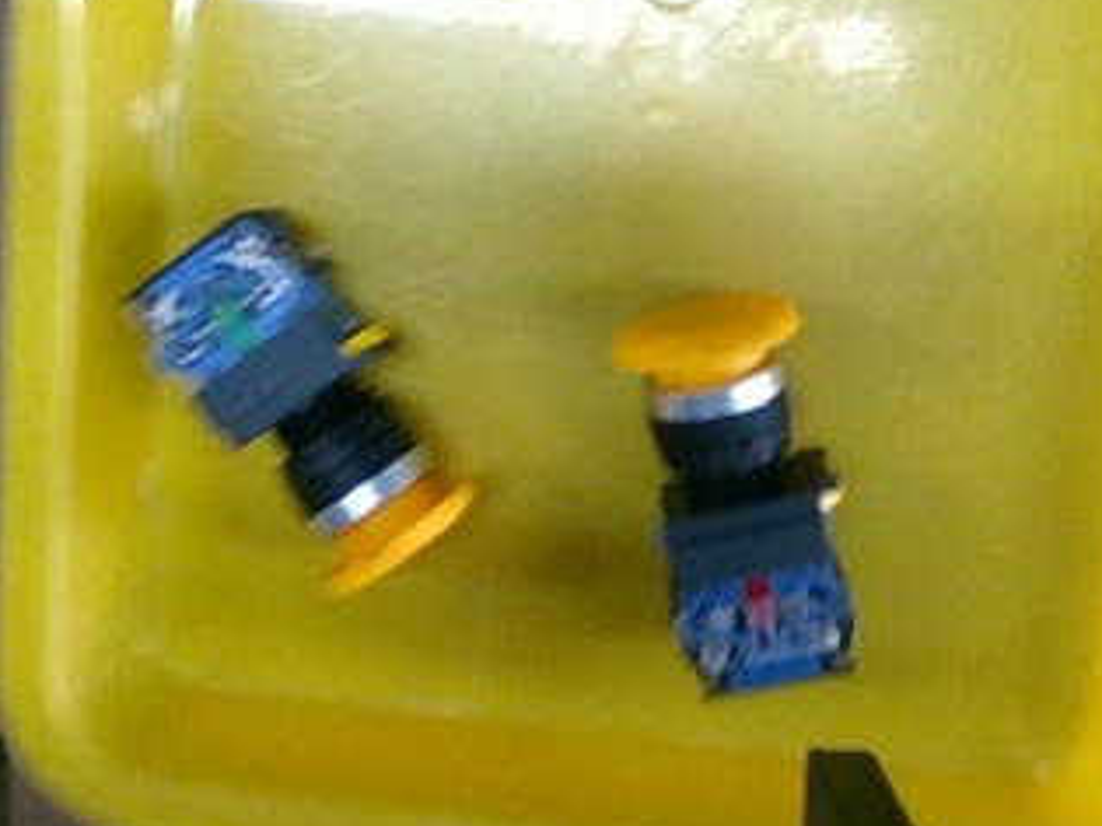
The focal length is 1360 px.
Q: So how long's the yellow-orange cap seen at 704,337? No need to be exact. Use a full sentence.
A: Taking its longest dimension, the yellow-orange cap seen at 704,337 measures about 38 millimeters.
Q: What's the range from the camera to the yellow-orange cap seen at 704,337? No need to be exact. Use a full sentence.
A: From the lens, the yellow-orange cap seen at 704,337 is about 278 millimeters away.
